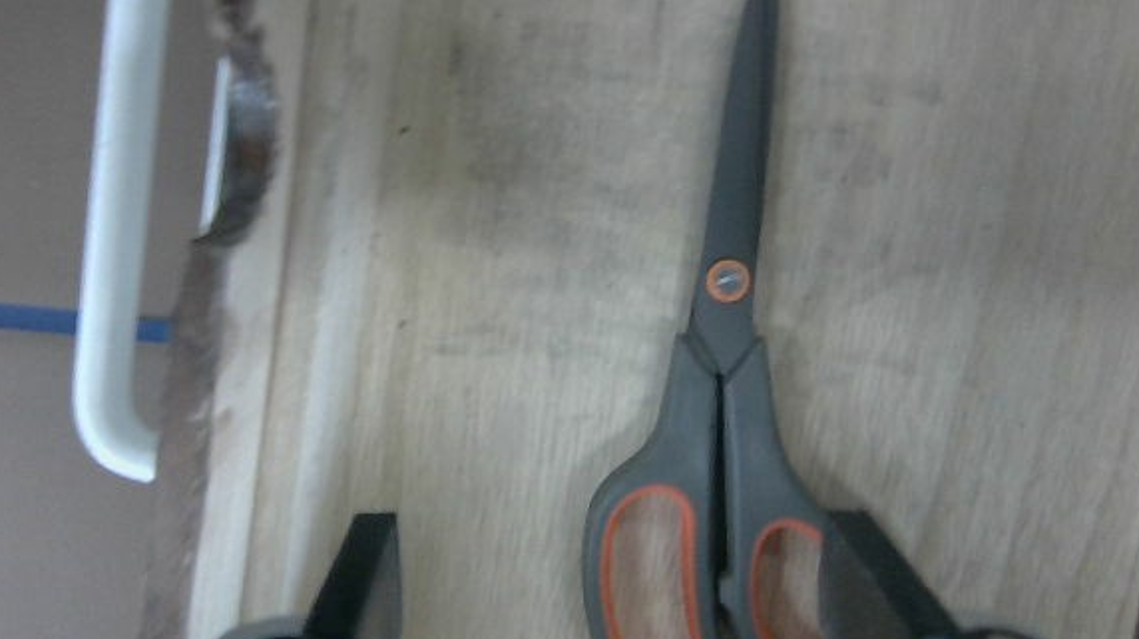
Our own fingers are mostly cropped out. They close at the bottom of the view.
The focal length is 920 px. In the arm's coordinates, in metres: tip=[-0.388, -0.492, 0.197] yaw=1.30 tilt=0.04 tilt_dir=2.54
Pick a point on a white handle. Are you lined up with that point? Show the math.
White handle: at (120, 442)
Going straight down, the gripper lands at: (580, 494)
Offset right in the picture ≈ -0.107 m
Offset up in the picture ≈ 0.019 m
Picture right, in the arm's axes = (cos(yaw), sin(yaw)) = (cos(1.30), sin(1.30)) = (0.267, 0.964)
Picture up, in the arm's axes = (-sin(yaw), cos(yaw)) = (-0.964, 0.267)
Move = offset right × picture right + offset up × picture up = -0.107 × (0.267, 0.964) + 0.019 × (-0.964, 0.267) = (-0.047, -0.098) m
New position = tip + move = (-0.388, -0.492) + (-0.047, -0.098) = (-0.435, -0.590) m
Distance to move = √((-0.047)² + (-0.098)²) = 0.109 m
Lined up (within 0.02 m)? 0.109 ≥ 0.02, so no
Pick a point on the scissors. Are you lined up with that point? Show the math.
Scissors: at (691, 514)
Going straight down, the gripper lands at: (580, 494)
Offset right in the picture ≈ 0.025 m
Offset up in the picture ≈ 0.000 m
Picture right, in the arm's axes = (cos(yaw), sin(yaw)) = (cos(1.30), sin(1.30)) = (0.267, 0.964)
Picture up, in the arm's axes = (-sin(yaw), cos(yaw)) = (-0.964, 0.267)
Move = offset right × picture right + offset up × picture up = 0.025 × (0.267, 0.964) + 0.000 × (-0.964, 0.267) = (0.007, 0.024) m
New position = tip + move = (-0.388, -0.492) + (0.007, 0.024) = (-0.381, -0.468) m
Distance to move = √(0.007² + 0.024²) = 0.025 m
Lined up (within 0.02 m)? 0.025 ≥ 0.02, so no
